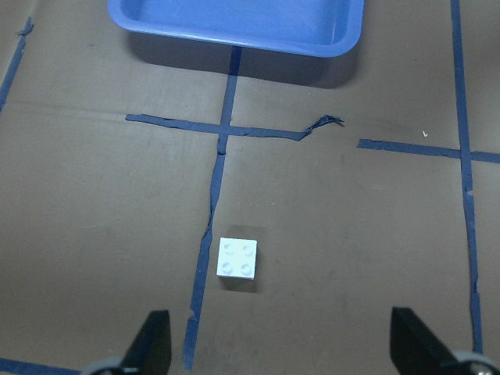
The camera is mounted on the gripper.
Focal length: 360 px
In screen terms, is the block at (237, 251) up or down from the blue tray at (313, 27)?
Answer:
down
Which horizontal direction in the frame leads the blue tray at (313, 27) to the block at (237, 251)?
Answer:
left
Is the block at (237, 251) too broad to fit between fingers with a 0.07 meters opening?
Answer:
No
